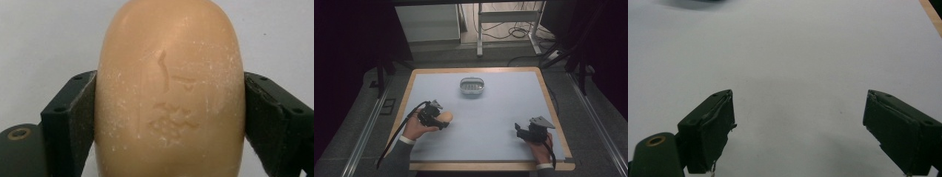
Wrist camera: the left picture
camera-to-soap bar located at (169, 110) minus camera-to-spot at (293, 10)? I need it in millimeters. -113 millimetres
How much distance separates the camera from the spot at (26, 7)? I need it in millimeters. 175 millimetres
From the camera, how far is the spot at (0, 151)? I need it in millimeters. 61 millimetres
